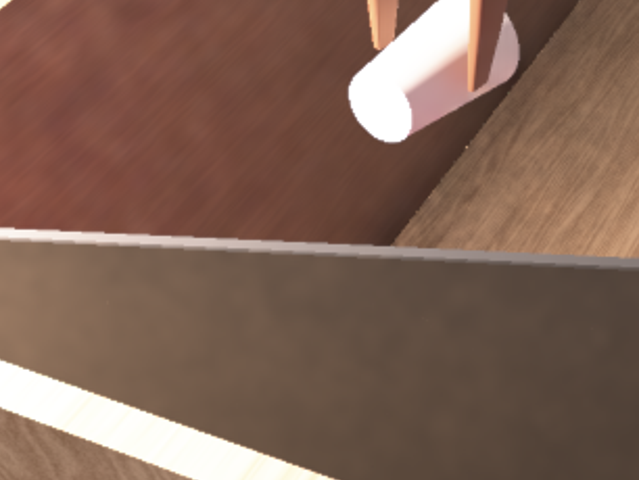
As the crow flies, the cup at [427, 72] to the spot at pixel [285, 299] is 27.2 centimetres.
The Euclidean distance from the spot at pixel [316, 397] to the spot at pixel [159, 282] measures 9.7 centimetres.
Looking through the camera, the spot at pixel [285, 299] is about 66.9 centimetres away.
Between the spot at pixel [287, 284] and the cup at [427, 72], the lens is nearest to the spot at pixel [287, 284].
